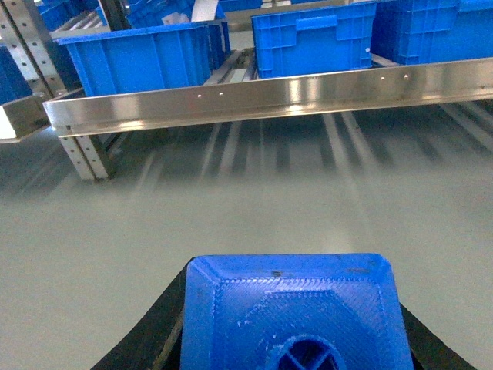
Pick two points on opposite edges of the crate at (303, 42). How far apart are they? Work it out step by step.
True size ≈ 30.8 cm
Opposite edges: (256, 48), (370, 34)
Size in pixels = √((370 - 256)² + (48 - 34)²) = 115 px
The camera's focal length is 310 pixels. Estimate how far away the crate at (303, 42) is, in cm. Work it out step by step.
Distance = focal length · true size / size in pixels = 310 · 30.8 / 115 = 83.0 cm
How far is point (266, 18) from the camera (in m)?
0.778
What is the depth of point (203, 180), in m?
1.139
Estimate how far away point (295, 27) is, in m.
0.807
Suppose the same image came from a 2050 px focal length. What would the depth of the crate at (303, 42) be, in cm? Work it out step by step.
Distance = focal length · true size / size in pixels = 2050 · 30.8 / 115 = 549.0 cm
